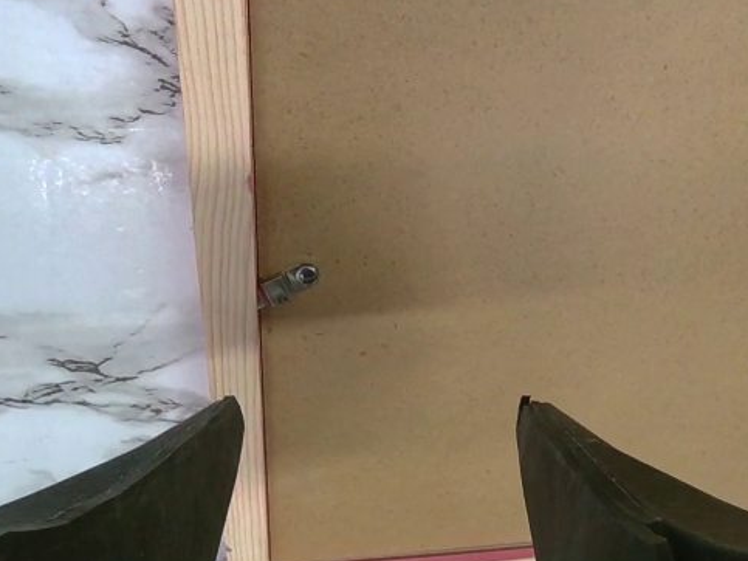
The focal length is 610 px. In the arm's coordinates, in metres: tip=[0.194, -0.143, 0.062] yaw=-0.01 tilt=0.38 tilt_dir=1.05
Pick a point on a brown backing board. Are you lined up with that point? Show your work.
Brown backing board: pixel (600, 189)
Going straight down, the gripper lands at: (360, 322)
Offset right in the picture ≈ 0.074 m
Offset up in the picture ≈ 0.038 m
Picture right, in the arm's axes = (cos(yaw), sin(yaw)) = (cos(-0.01), sin(-0.01)) = (1.000, -0.010)
Picture up, in the arm's axes = (-sin(yaw), cos(yaw)) = (0.010, 1.000)
Move = offset right · picture right + offset up · picture up = 0.074 · (1.000, -0.010) + 0.038 · (0.010, 1.000) = (0.074, 0.037) m
Goal = tip + move = (0.194, -0.143) + (0.074, 0.037) = (0.268, -0.106) m
Distance to move = √(0.074² + 0.037²) = 0.083 m
Lined up (within 0.02 m)? 0.083 ≥ 0.02, so no
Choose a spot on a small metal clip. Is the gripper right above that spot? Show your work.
Small metal clip: pixel (276, 290)
Going straight down, the gripper lands at: (360, 322)
Offset right in the picture ≈ -0.024 m
Offset up in the picture ≈ 0.015 m
Picture right, in the arm's axes = (cos(yaw), sin(yaw)) = (cos(-0.01), sin(-0.01)) = (1.000, -0.010)
Picture up, in the arm's axes = (-sin(yaw), cos(yaw)) = (0.010, 1.000)
Move = offset right · picture right + offset up · picture up = -0.024 · (1.000, -0.010) + 0.015 · (0.010, 1.000) = (-0.024, 0.015) m
Goal = tip + move = (0.194, -0.143) + (-0.024, 0.015) = (0.170, -0.128) m
Distance to move = √((-0.024)² + 0.015²) = 0.028 m
Lined up (within 0.02 m)? 0.028 ≥ 0.02, so no
